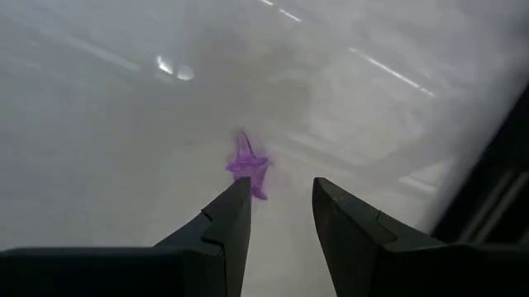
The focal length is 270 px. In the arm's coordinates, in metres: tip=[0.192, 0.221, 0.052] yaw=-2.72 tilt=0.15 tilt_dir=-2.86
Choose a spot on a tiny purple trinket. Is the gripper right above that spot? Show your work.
Tiny purple trinket: pixel (249, 165)
Spot straight below the gripper: (267, 148)
Offset right in the picture ≈ -0.011 m
Offset up in the picture ≈ -0.010 m
Picture right, in the arm's axes = (cos(yaw), sin(yaw)) = (cos(-2.72), sin(-2.72)) = (-0.912, -0.409)
Picture up, in the arm's axes = (-sin(yaw), cos(yaw)) = (0.409, -0.912)
Move = offset right · picture right + offset up · picture up = -0.011 · (-0.912, -0.409) + (-0.010) · (0.409, -0.912) = (0.006, 0.014) m
Goal = tip + move = (0.192, 0.221) + (0.006, 0.014) = (0.198, 0.235) m
Length of the move = √(0.006² + 0.014²) = 0.015 m
Lined up (within 0.02 m)? 0.015 < 0.02, so yes
